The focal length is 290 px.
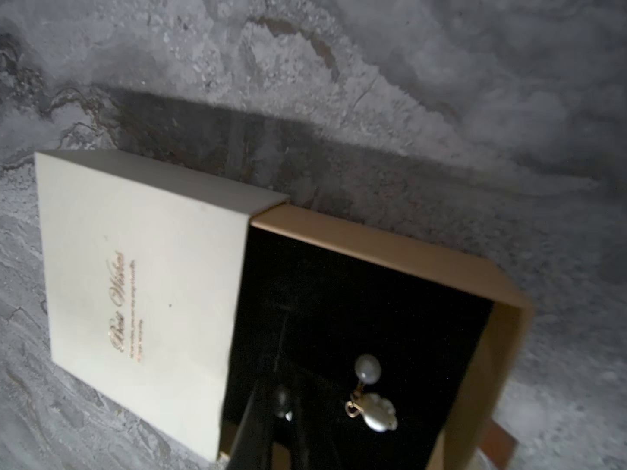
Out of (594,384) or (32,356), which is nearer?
(594,384)

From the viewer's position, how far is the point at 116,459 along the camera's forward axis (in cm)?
19.0

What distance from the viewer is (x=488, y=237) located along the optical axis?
0.099 meters

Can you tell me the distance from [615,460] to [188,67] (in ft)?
0.642

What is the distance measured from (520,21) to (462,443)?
0.358 ft

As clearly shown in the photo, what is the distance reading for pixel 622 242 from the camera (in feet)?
0.296

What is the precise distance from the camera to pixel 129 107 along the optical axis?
0.404ft

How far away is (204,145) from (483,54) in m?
0.101

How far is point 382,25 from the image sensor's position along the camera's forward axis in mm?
92

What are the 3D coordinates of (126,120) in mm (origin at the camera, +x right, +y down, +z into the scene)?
(-87, -50, 125)

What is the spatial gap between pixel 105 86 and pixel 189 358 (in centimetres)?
12.0

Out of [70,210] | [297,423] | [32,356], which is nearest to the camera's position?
[297,423]

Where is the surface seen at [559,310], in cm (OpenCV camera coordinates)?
(7.5, 2.1, 9.8)

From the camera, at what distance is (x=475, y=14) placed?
3.37 inches

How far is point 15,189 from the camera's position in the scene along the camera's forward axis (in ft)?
0.517

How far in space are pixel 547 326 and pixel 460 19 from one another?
3.61 inches

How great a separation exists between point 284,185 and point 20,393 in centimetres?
27.8

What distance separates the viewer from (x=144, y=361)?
105 millimetres

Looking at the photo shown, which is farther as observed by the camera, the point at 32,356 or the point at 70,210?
the point at 32,356

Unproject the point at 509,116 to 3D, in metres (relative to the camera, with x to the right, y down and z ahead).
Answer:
(0.056, -0.032, 0.090)

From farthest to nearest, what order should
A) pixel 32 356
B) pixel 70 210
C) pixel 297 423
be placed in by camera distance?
pixel 32 356, pixel 70 210, pixel 297 423

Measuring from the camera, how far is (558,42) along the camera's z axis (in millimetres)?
83
